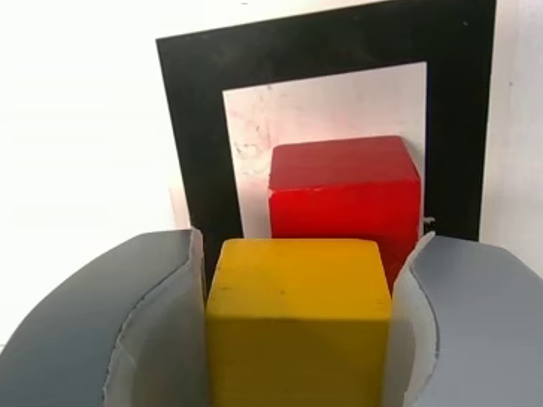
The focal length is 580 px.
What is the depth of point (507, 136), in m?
0.178
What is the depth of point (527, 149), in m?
0.179
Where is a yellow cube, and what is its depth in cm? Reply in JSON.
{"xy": [299, 340], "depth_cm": 12.3}
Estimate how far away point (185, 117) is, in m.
0.189
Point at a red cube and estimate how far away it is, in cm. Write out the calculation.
Location: (345, 197)
Edges: (269, 210), (422, 210)
Apparent size = 422 − 269 = 153 px
True size ≈ 4.0 cm
Depth = focal length × true size / apparent size = 580 × 4.0 / 153 = 15.2 cm
